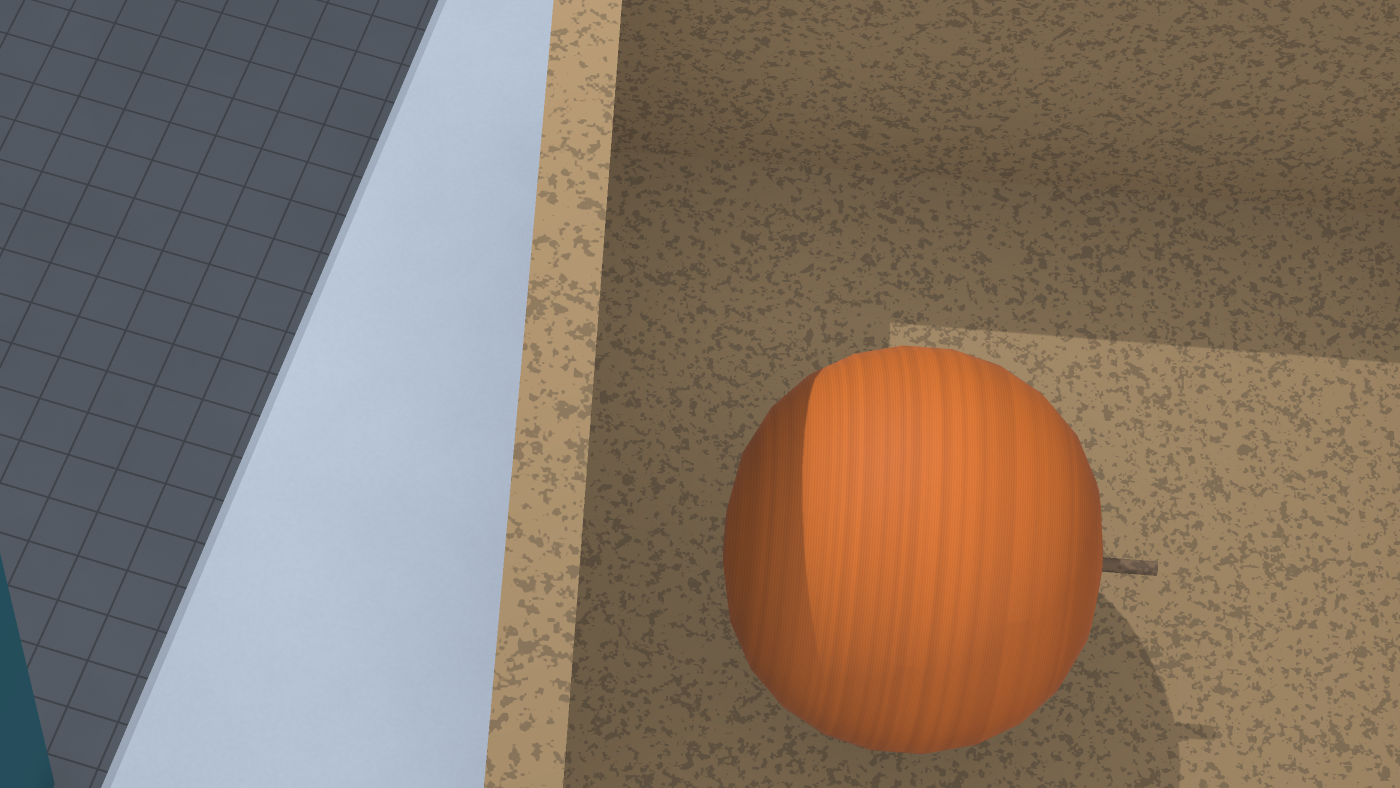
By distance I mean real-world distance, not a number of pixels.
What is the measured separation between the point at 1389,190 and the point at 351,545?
21.3 cm

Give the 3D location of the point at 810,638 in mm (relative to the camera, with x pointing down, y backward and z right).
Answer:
(40, -530, 18)

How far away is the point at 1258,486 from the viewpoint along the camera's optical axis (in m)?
0.608

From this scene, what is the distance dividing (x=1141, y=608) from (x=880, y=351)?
7.9cm

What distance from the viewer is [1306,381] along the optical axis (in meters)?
0.620

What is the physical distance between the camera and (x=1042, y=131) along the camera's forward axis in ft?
2.045

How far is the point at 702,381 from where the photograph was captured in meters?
0.610

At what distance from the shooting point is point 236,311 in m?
1.552

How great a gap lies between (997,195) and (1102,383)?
0.150 feet

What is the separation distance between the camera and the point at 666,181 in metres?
0.633

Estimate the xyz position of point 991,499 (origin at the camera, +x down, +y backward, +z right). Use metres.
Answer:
(0.017, -0.524, 0.047)

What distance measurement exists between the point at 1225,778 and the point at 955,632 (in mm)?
80

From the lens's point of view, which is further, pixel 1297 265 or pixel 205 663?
pixel 1297 265

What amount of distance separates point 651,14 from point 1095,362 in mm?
107

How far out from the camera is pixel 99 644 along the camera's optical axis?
4.781 feet

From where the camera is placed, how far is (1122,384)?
2.024 feet

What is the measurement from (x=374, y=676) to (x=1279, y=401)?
179mm

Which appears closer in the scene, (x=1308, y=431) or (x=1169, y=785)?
(x=1169, y=785)

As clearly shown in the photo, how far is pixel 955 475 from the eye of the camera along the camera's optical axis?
20.64 inches

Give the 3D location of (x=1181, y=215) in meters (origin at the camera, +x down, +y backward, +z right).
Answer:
(-0.035, -0.638, 0.094)
